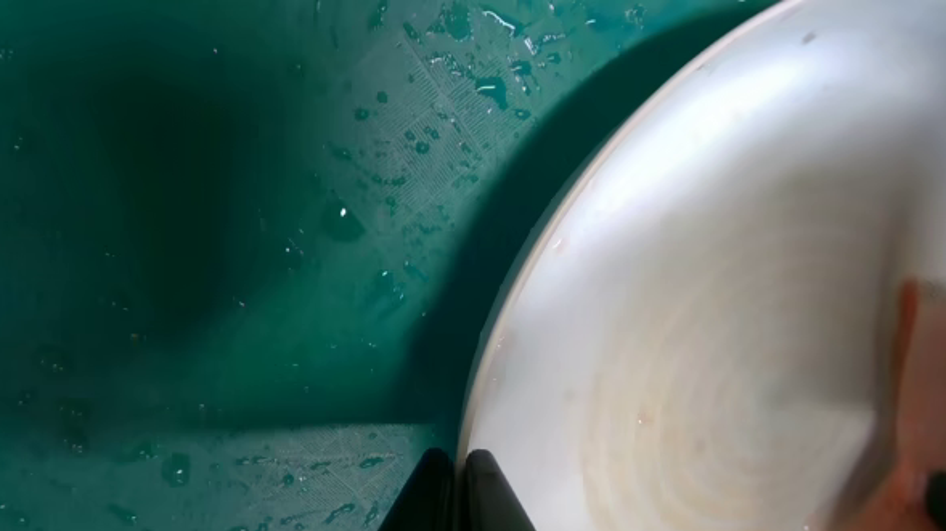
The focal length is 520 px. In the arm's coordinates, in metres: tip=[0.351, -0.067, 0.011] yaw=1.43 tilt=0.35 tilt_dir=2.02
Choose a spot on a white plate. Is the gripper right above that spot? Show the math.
White plate: pixel (673, 409)
Where the gripper would land: (432, 433)
Error right in the picture ≈ 0.058 m
Error up in the picture ≈ -0.003 m
Picture right, in the arm's axes = (cos(yaw), sin(yaw)) = (cos(1.43), sin(1.43)) = (0.140, 0.990)
Picture up, in the arm's axes = (-sin(yaw), cos(yaw)) = (-0.990, 0.140)
Move = error right × picture right + error up × picture up = 0.058 × (0.140, 0.990) + (-0.003) × (-0.990, 0.140) = (0.011, 0.057) m
New position = tip + move = (0.351, -0.067) + (0.011, 0.057) = (0.362, -0.010) m
Distance to move = √(0.011² + 0.057²) = 0.058 m
Lined up (within 0.02 m)? 0.058 ≥ 0.02, so no
